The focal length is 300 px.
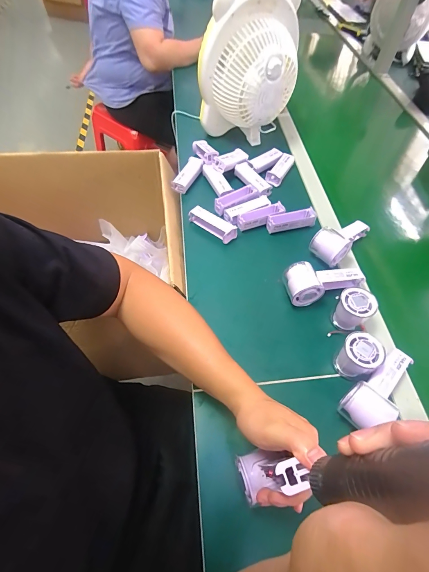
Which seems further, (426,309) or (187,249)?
(426,309)

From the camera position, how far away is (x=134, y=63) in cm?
120.2

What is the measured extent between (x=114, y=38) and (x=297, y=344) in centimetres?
129.6

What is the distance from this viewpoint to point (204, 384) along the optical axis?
1.185 ft

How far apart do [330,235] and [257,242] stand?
0.14 metres

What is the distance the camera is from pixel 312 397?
426mm

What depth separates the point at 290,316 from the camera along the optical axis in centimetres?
51.1

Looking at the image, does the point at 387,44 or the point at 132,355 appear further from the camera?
the point at 387,44

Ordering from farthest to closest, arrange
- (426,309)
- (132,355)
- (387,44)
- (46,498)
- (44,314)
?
(387,44) → (426,309) → (132,355) → (44,314) → (46,498)

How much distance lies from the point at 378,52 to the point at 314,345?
4.541 feet

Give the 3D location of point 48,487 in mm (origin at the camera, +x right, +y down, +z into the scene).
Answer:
(-150, 185, 259)

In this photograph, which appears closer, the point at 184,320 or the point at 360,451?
the point at 360,451

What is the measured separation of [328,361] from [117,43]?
1.34 metres

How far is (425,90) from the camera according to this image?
993 millimetres

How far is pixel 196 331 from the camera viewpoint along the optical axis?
382 millimetres

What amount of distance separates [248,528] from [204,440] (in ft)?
0.38

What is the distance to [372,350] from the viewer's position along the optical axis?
1.356 ft

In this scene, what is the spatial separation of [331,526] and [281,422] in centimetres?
17.0

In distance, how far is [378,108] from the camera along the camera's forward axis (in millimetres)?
1159

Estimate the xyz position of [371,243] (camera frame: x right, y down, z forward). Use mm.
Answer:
(611, -154, 1139)

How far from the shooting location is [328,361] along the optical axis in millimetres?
461

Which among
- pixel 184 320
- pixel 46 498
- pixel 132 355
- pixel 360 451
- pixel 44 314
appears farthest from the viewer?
pixel 132 355

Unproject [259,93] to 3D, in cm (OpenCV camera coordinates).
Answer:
(10.3, -42.8, 69.9)
